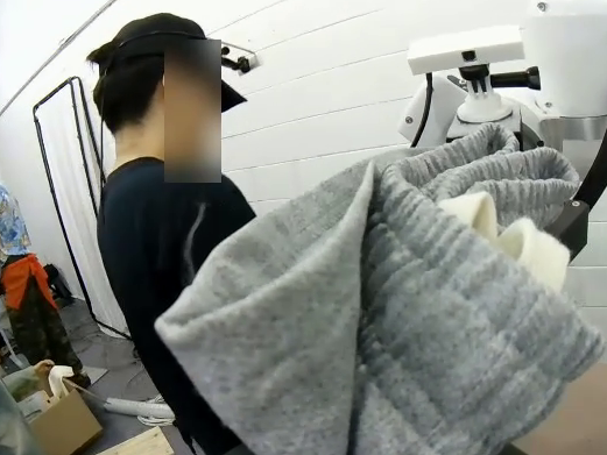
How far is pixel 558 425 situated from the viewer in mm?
569

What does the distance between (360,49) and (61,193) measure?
305.3cm

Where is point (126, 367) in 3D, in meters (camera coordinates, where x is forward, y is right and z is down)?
(2.807, -1.307, 1.023)

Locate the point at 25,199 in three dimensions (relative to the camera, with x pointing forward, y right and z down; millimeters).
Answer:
(3917, -3043, -327)

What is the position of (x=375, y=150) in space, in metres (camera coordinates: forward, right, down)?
(1.787, 0.312, -0.333)

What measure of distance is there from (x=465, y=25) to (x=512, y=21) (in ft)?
0.61

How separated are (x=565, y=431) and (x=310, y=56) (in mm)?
1710

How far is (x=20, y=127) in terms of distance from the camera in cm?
346.6

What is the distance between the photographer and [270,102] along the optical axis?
198.0 centimetres

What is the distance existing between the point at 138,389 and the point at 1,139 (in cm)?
335.8

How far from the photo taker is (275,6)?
177.5cm

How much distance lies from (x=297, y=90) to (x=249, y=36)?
37.7cm

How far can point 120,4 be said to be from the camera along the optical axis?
86.81 inches

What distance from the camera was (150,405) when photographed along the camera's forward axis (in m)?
2.14

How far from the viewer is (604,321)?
59.47 inches

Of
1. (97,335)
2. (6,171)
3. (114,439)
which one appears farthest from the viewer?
(6,171)

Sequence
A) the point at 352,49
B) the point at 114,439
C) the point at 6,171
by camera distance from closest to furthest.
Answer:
the point at 352,49, the point at 114,439, the point at 6,171

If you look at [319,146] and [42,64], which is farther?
[42,64]

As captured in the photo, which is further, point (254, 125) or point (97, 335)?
point (97, 335)

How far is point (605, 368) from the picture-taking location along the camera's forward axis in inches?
25.33

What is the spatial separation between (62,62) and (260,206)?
6.861 ft

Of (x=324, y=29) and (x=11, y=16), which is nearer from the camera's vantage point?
(x=324, y=29)

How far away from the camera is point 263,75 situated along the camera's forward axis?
194.2cm
